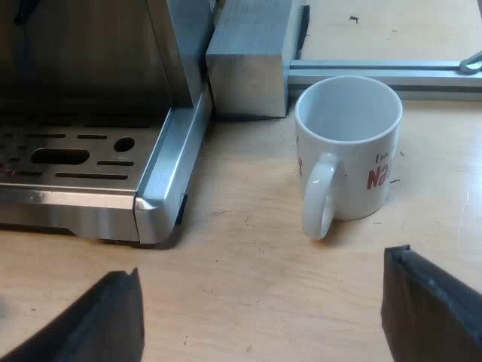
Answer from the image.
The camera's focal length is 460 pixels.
the white mug size along longest axis: 12.1 cm.
the white mug width estimate: 7.4 cm.
depth to the white mug: 33.5 cm.
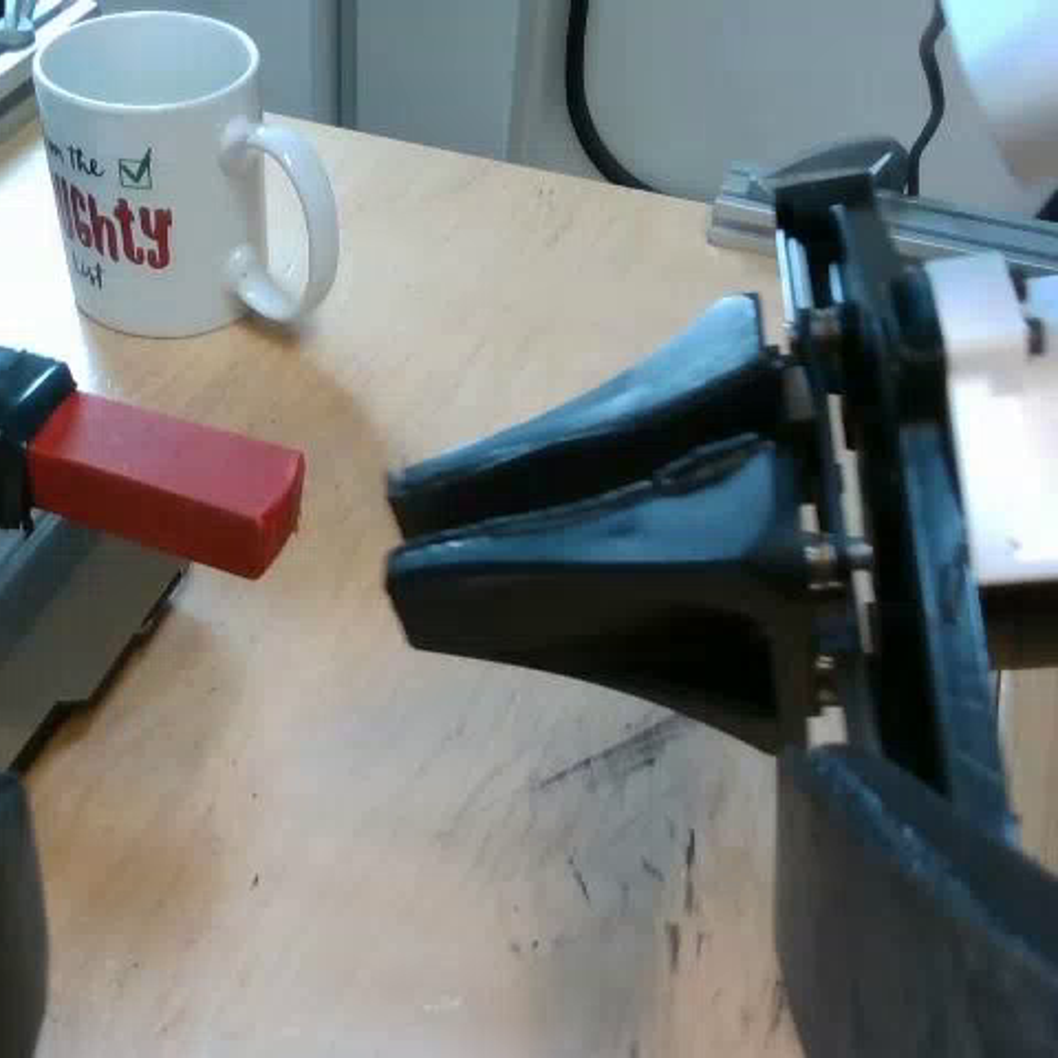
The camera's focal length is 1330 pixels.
depth to the red block: 23.1 cm.
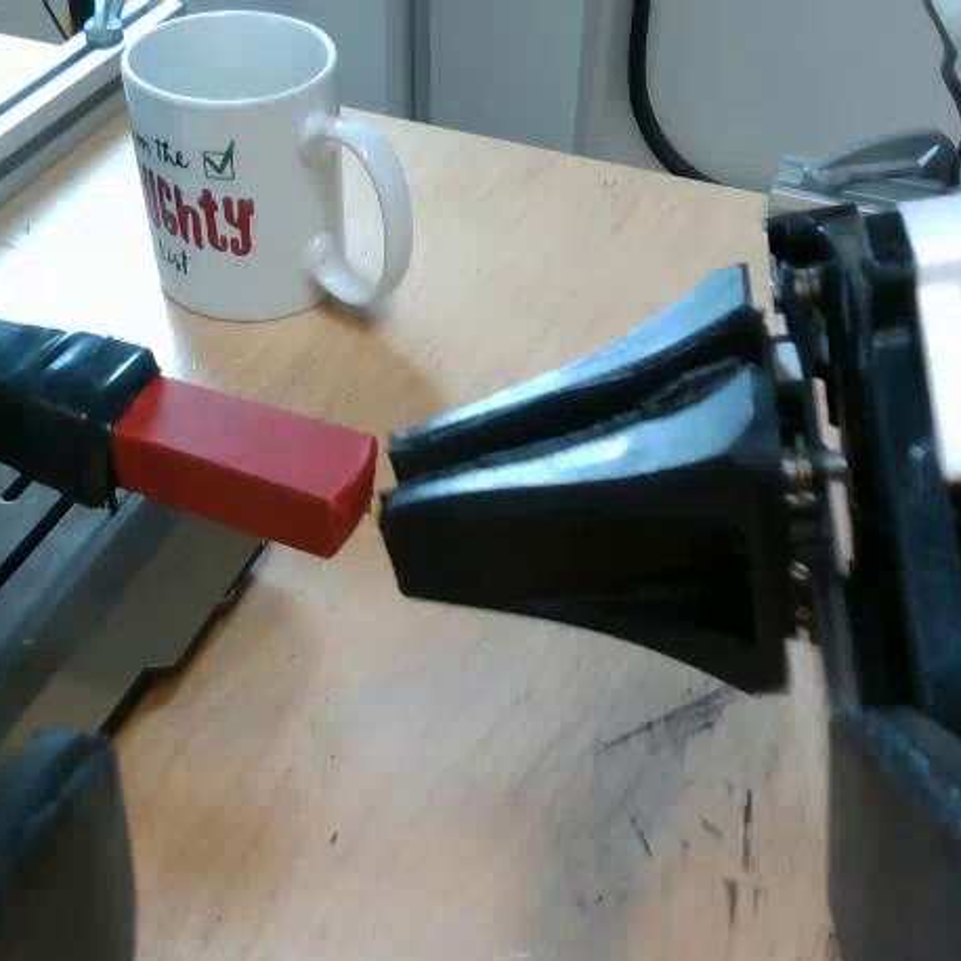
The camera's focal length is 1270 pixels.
depth to the white mug: 47.0 cm.
